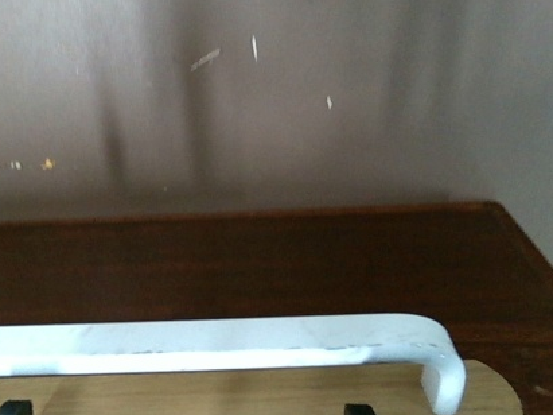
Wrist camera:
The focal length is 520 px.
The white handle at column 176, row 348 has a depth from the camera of 0.144 m.
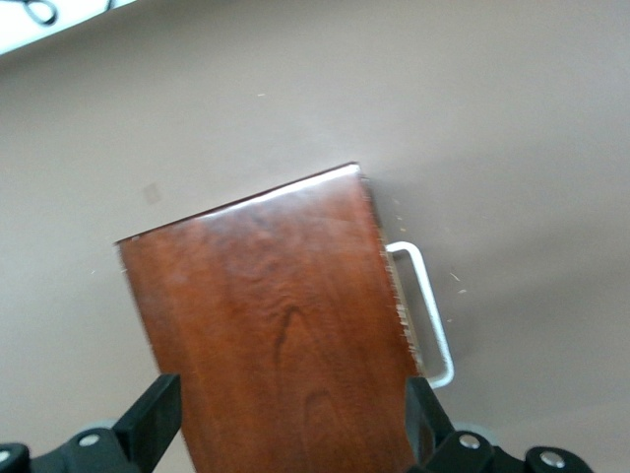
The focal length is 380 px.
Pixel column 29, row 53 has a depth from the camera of 0.594 m.
